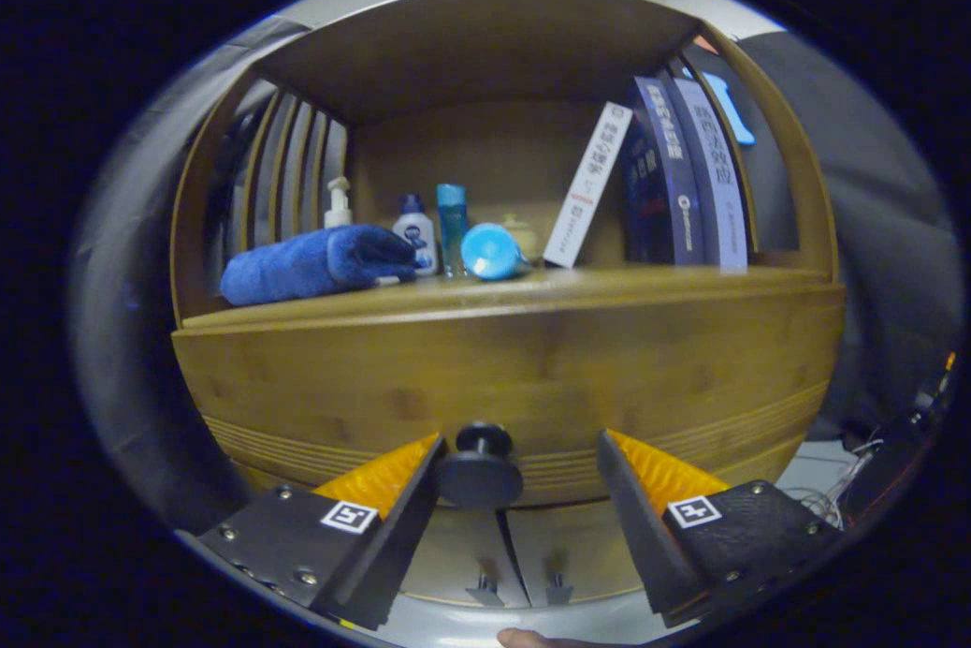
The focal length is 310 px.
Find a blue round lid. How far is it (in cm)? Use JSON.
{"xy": [491, 252], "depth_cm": 16.9}
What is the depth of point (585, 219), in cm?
29.9
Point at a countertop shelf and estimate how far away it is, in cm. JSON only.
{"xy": [573, 287], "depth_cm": 13.5}
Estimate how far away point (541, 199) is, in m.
0.45
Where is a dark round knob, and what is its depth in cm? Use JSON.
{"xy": [480, 466], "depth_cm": 10.8}
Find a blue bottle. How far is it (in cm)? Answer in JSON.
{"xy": [452, 222], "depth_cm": 37.9}
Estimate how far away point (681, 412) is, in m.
0.15
